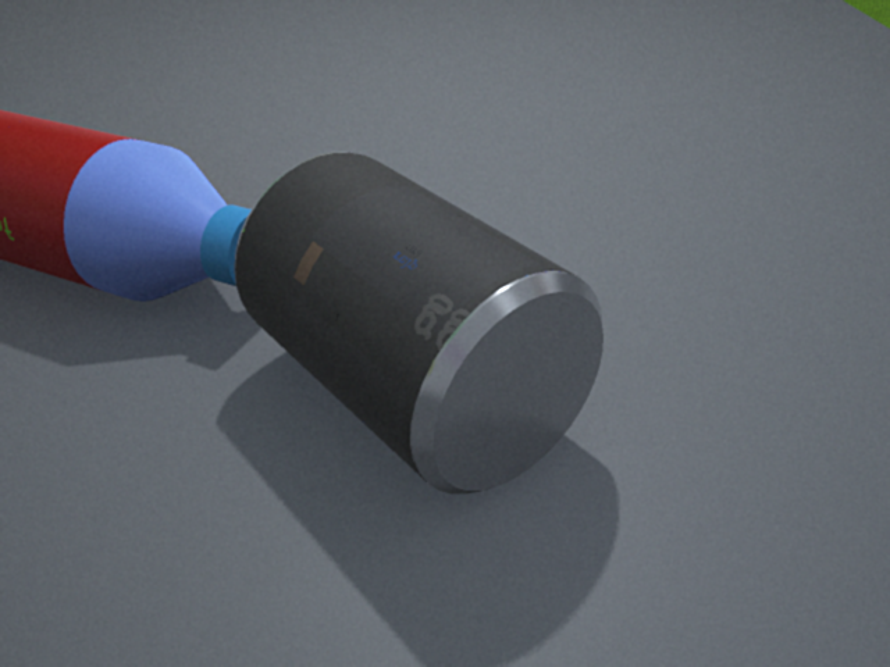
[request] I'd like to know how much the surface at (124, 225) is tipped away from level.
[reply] 64°
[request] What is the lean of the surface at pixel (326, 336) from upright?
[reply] 16°
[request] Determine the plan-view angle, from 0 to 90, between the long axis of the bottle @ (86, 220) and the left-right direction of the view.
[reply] 26°
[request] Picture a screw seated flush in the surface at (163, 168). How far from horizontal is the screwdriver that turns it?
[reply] 59°
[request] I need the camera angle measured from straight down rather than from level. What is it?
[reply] 53°
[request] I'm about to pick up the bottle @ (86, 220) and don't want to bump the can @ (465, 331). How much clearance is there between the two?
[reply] 0.6 in
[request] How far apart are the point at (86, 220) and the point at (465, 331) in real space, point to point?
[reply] 6.8 in
